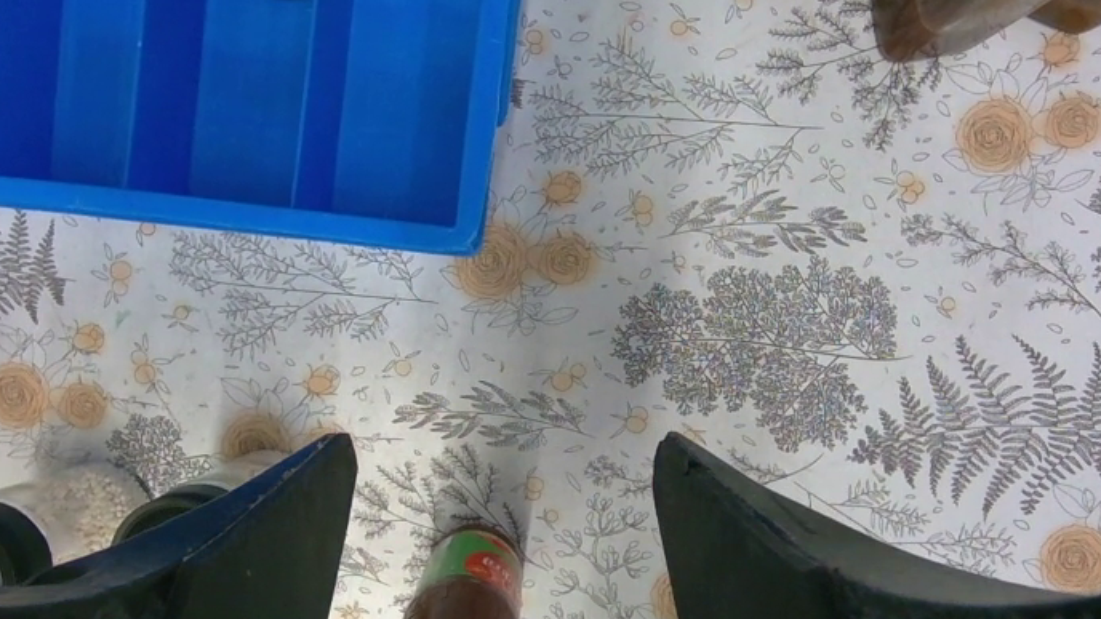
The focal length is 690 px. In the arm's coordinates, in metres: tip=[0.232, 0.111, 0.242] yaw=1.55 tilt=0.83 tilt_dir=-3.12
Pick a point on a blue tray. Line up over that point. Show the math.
Blue tray: at (151, 95)
Going straight down, the gripper lands at: (527, 374)
Error right in the picture ≈ -0.186 m
Error up in the picture ≈ 0.144 m
Picture right, in the arm's axes = (cos(yaw), sin(yaw)) = (cos(1.55), sin(1.55)) = (0.021, 1.000)
Picture up, in the arm's axes = (-sin(yaw), cos(yaw)) = (-1.000, 0.021)
Move = error right · picture right + error up · picture up = -0.186 · (0.021, 1.000) + 0.144 · (-1.000, 0.021) = (-0.148, -0.183) m
Target = tip + move = (0.232, 0.111) + (-0.148, -0.183) = (0.084, -0.072) m
Distance to move = √((-0.148)² + (-0.183)²) = 0.235 m
Lined up before the move (within 0.02 m)? 0.235 ≥ 0.02, so no
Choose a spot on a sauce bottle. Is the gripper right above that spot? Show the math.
Sauce bottle: at (461, 616)
Going straight down, the gripper lands at: (527, 374)
Error right in the picture ≈ -0.024 m
Error up in the picture ≈ -0.090 m
Picture right, in the arm's axes = (cos(yaw), sin(yaw)) = (cos(1.55), sin(1.55)) = (0.021, 1.000)
Picture up, in the arm's axes = (-sin(yaw), cos(yaw)) = (-1.000, 0.021)
Move = error right · picture right + error up · picture up = -0.024 · (0.021, 1.000) + (-0.090) · (-1.000, 0.021) = (0.089, -0.026) m
Target = tip + move = (0.232, 0.111) + (0.089, -0.026) = (0.321, 0.085) m
Distance to move = √(0.089² + (-0.026)²) = 0.093 m
Lined up (within 0.02 m)? 0.093 ≥ 0.02, so no
